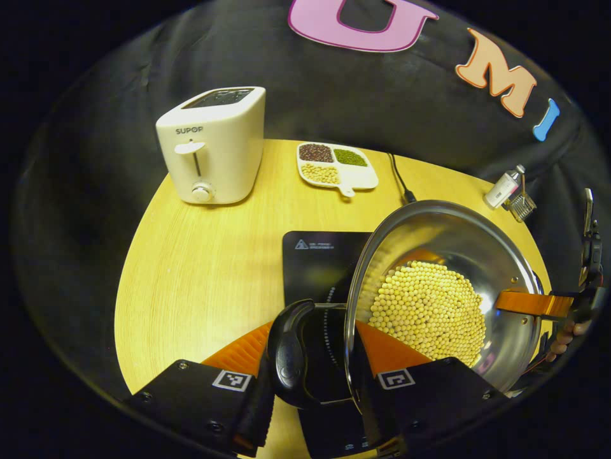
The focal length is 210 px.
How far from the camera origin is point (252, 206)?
0.293m

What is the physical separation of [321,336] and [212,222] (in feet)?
0.708

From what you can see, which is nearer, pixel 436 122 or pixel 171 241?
pixel 171 241

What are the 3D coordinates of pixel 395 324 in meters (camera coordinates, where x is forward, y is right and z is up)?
(0.159, 0.084, -0.102)

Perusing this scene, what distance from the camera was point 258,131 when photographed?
0.938 feet

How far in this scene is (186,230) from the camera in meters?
0.249

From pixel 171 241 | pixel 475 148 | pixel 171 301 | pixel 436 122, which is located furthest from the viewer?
pixel 475 148

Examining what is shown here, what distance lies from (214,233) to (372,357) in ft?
0.806

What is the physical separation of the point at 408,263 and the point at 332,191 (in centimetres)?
19.0

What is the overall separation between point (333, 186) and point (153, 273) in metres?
0.309

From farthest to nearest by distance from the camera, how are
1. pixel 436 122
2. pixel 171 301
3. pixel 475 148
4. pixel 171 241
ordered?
pixel 475 148 > pixel 436 122 > pixel 171 241 > pixel 171 301

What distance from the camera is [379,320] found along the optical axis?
16.1 cm

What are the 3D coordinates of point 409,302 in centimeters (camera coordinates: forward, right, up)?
(17.3, 10.4, -8.3)

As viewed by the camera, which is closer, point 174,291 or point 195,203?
point 174,291

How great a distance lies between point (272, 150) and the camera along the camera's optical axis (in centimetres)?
39.0

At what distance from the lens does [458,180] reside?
469 millimetres

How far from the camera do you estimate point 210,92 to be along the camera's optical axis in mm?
241

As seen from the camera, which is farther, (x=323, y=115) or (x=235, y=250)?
(x=323, y=115)

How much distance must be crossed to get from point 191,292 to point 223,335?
67 millimetres

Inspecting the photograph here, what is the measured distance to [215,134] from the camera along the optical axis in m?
0.180

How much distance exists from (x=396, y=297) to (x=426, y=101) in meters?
0.469

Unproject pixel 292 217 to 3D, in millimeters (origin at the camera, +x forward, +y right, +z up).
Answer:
(291, -19, 19)

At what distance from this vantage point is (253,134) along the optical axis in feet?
0.812
